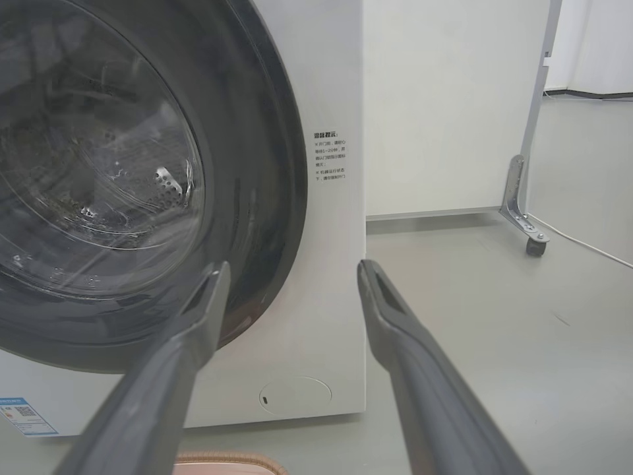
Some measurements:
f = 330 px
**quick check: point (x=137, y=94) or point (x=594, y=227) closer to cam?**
point (x=137, y=94)

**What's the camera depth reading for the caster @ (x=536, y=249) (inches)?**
about 36.4 inches

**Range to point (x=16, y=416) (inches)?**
about 19.1 inches

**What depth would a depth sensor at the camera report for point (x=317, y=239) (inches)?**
about 14.9 inches

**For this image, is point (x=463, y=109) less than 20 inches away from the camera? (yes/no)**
no

